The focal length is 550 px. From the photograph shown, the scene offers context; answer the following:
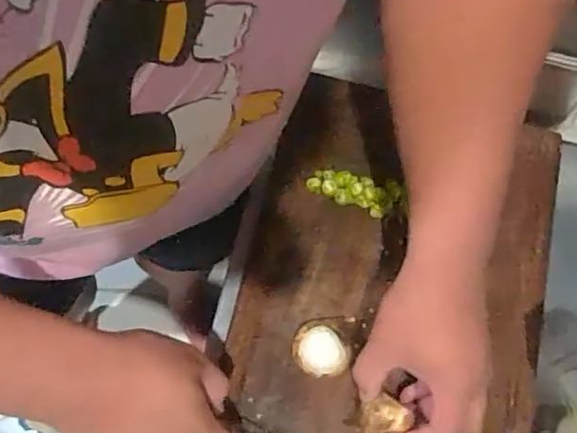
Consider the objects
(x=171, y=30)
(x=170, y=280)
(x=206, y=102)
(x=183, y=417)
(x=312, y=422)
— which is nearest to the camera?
(x=171, y=30)

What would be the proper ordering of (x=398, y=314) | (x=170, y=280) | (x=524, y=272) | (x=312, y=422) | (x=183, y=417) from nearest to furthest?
(x=183, y=417) < (x=398, y=314) < (x=312, y=422) < (x=524, y=272) < (x=170, y=280)

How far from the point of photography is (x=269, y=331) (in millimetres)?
522

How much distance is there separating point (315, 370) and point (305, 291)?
3.31 inches

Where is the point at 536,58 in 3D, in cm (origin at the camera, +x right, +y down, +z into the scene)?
(16.2, -10.1, 37.3)

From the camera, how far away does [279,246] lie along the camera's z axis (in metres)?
0.566

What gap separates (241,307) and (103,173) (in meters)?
0.259

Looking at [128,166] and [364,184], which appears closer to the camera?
[128,166]

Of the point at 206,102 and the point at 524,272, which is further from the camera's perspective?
the point at 524,272

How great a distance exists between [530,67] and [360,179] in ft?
0.746

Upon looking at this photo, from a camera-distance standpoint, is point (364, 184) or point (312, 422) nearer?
point (312, 422)

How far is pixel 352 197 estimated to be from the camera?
570 mm

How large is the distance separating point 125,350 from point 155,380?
29mm

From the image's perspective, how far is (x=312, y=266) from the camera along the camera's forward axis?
1.799ft

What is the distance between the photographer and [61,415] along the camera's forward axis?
337mm

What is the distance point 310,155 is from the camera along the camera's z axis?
60.3 cm

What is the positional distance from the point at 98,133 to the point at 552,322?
20.52 inches

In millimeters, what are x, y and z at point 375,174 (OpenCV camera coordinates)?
(91, -41, 584)

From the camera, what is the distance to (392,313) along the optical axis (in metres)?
0.422

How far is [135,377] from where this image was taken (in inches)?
13.90

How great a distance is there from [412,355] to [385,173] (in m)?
0.232

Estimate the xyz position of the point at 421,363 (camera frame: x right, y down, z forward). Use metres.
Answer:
(0.101, 0.112, 0.401)

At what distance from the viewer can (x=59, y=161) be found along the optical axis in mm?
292
